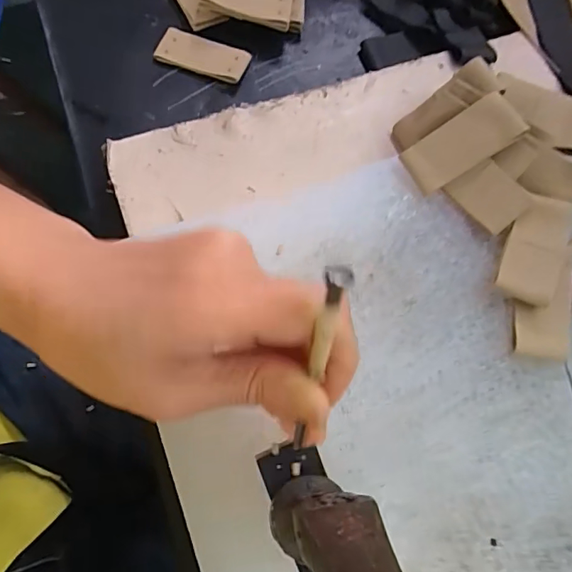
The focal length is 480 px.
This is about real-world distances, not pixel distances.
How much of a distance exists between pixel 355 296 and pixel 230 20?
0.23 metres

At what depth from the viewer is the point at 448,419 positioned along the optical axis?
0.23m

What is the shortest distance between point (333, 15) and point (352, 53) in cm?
3.7

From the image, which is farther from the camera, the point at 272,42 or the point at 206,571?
the point at 272,42

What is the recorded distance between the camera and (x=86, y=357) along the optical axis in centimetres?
15.8

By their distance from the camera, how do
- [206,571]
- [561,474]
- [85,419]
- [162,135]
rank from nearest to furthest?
[206,571]
[561,474]
[162,135]
[85,419]

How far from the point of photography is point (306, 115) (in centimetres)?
29.9

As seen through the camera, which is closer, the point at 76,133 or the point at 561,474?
the point at 561,474

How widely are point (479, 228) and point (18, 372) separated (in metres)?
0.32

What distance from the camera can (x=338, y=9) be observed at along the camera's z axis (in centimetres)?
36.2

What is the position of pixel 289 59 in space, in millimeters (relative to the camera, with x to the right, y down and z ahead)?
(2, -163, 343)

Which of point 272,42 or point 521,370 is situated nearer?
point 521,370

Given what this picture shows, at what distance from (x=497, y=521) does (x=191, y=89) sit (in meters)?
0.31

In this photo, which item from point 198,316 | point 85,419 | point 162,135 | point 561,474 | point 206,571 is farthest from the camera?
point 85,419

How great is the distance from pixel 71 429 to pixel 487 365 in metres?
0.27

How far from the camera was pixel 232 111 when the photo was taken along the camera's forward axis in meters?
0.29

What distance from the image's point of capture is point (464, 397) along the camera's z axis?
0.23 meters

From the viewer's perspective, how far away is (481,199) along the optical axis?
0.835ft

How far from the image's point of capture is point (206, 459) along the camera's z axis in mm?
211

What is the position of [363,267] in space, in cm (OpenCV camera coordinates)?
(4.0, -0.9, 24.5)

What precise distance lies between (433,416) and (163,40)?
29.6cm

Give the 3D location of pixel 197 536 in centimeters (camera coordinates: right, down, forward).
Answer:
(-3.8, 10.7, 20.3)

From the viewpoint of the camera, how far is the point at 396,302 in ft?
0.80
